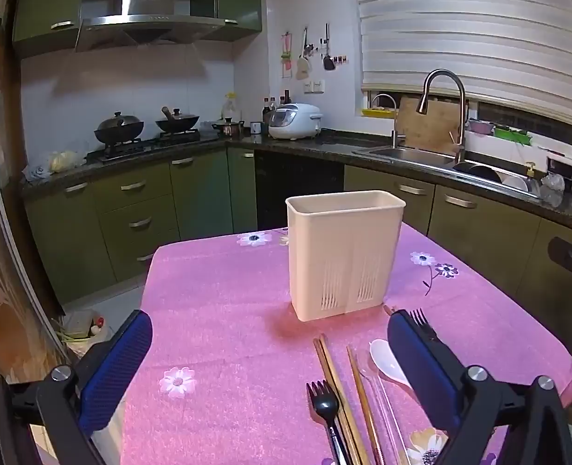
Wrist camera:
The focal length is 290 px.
Say the depth of the point at (x=193, y=110).
a) 79.7 inches
b) 42.5 inches
c) 149.3 inches
d) 279.7 inches
Answer:
a) 79.7 inches
What is the Euclidean distance between the tall faucet at pixel (x=462, y=115) and the white slotted utensil holder at pixel (x=345, y=253)?
a) 46.5 inches
b) 22.2 inches
Answer:
a) 46.5 inches
For this image, is the camera closer to the white spoon at pixel (x=385, y=364) or not, when compared with the white slotted utensil holder at pixel (x=345, y=253)?
a) No
b) Yes
Answer:
b) Yes
What's the camera's distance to the pink floral tablecloth at pixel (x=226, y=348)?
a) 6.2 inches
b) 13.0 inches
c) 27.3 inches
d) 57.2 inches
Answer:
b) 13.0 inches
Give me the range from the camera to the tall faucet at pixel (x=462, y=115).
a) 63.8 inches
b) 27.3 inches
c) 41.7 inches
Answer:
c) 41.7 inches
In this picture, how far from the camera is the black fork at pixel (x=334, y=436)?
a) 20.3 inches
b) 13.3 inches
c) 8.7 inches
Answer:
c) 8.7 inches
